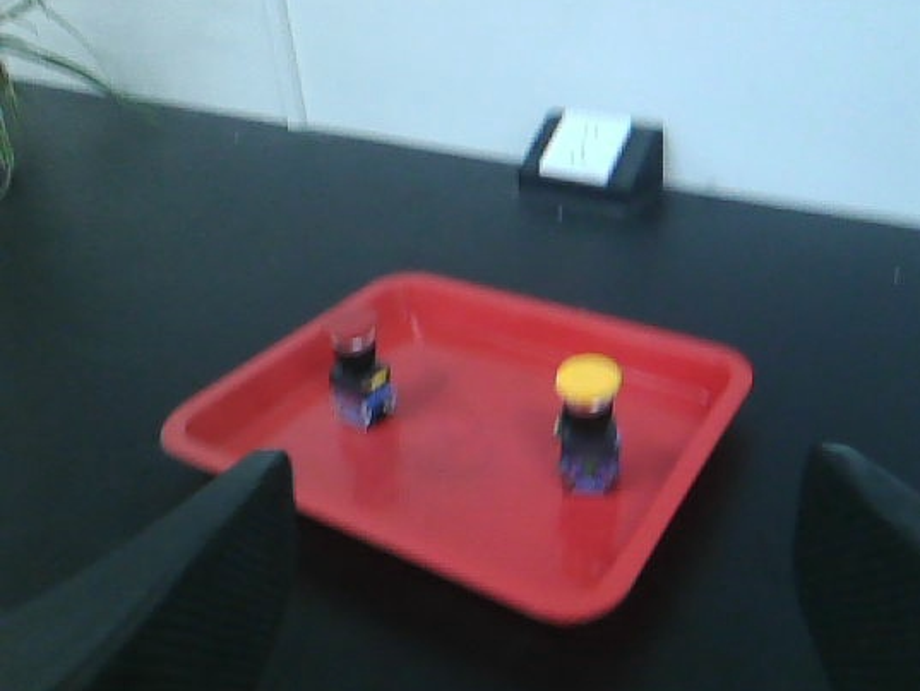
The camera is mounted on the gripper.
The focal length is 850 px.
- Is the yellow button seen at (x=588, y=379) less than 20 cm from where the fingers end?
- no
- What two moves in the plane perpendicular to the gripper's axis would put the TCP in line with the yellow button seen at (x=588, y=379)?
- right: 3.0 cm; down: 15.1 cm
